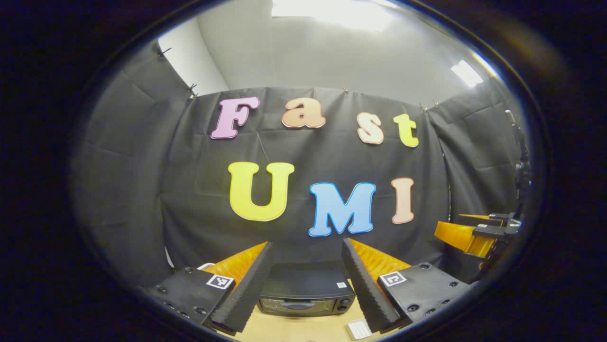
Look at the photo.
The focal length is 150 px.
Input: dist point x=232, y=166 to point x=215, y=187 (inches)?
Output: 6.4
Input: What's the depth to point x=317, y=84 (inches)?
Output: 78.5
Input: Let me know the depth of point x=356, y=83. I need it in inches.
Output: 73.6
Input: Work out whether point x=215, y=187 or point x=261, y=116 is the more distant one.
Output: point x=261, y=116
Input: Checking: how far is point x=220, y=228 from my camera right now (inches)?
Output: 27.1
